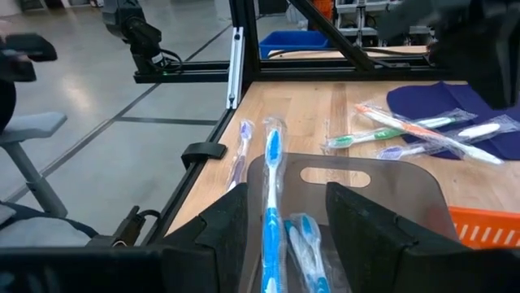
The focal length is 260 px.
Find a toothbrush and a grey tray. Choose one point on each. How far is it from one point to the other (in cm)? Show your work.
Toothbrush: pixel (472, 151), depth: about 28.8 cm
Grey tray: pixel (403, 188), depth: about 19.8 cm
Difference in the image plane: about 13.0 cm
Depth difference = 28.8 - 19.8 = 9.0 cm
Distance = sqrt(difference in the image plane^2 + depth difference^2) = sqrt(13.0^2 + 9.0^2) = 15.8 cm
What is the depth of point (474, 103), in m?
0.389
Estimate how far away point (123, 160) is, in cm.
173.9
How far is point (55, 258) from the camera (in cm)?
3.4
